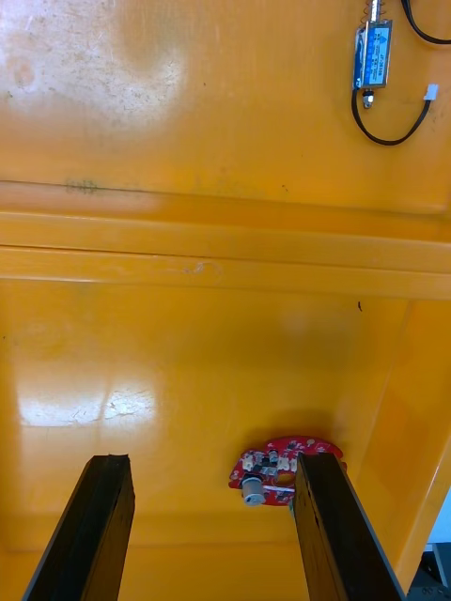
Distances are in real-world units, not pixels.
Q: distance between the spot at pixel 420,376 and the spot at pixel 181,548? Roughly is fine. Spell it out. Ten inches
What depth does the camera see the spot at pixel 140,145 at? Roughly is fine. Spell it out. Eight inches
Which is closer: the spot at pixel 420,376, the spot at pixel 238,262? The spot at pixel 238,262
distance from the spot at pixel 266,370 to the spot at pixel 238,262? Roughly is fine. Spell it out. Five inches
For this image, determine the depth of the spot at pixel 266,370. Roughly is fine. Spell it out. Eleven inches
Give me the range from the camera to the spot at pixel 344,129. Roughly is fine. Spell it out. Eight inches
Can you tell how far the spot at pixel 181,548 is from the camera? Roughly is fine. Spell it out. Thirteen inches
